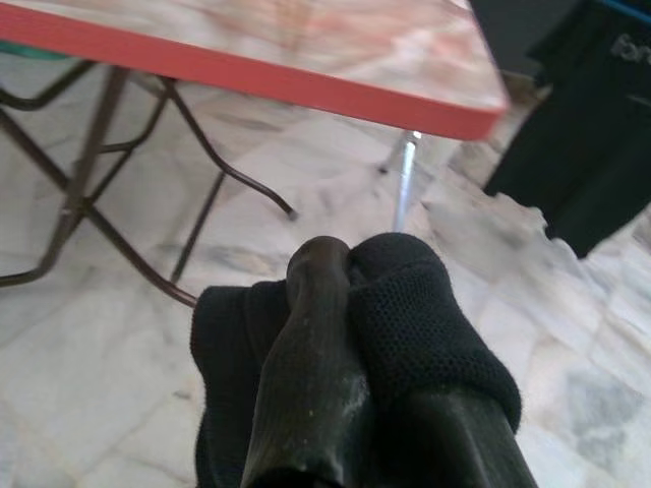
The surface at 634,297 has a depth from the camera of 119 centimetres.
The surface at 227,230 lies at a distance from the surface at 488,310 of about 70 centimetres.
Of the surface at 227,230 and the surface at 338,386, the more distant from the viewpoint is the surface at 227,230.
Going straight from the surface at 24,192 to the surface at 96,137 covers 67 centimetres.
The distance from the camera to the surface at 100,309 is 82 centimetres.
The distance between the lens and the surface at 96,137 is 49 centimetres.
